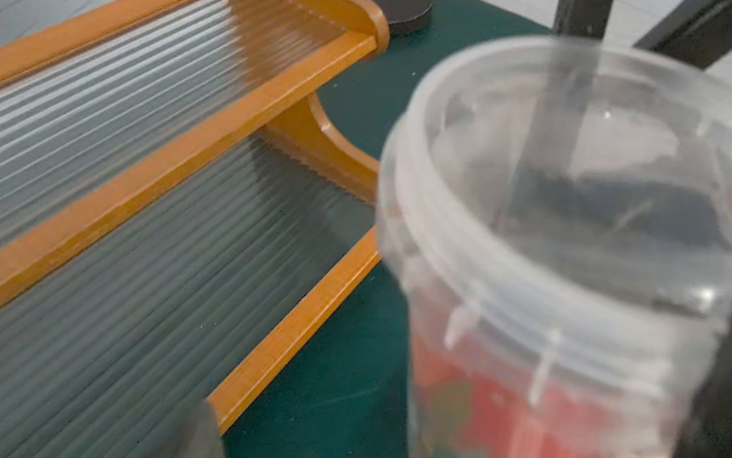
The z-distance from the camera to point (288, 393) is 40 cm.
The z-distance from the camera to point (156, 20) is 39 cm.
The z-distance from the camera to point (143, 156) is 32 cm.
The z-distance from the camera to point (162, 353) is 42 cm.
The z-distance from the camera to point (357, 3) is 36 cm.
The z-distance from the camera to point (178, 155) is 30 cm.
